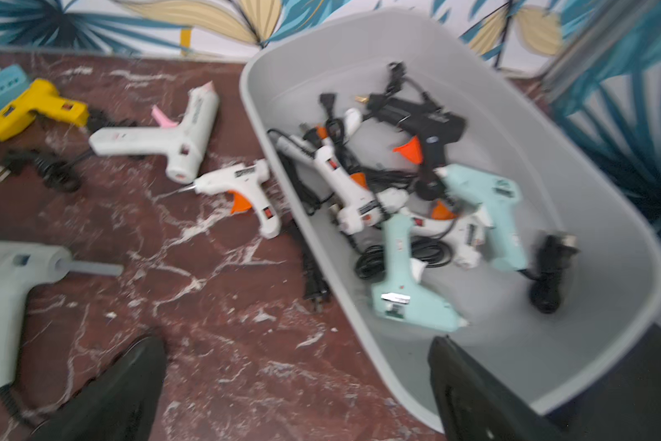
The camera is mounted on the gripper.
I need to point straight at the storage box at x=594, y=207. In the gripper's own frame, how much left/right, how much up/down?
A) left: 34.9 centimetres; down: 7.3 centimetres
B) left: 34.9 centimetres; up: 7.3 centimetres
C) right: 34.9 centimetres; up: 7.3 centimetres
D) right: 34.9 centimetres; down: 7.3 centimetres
D
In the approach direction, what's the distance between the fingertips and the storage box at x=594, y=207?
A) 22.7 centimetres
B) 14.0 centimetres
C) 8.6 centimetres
A
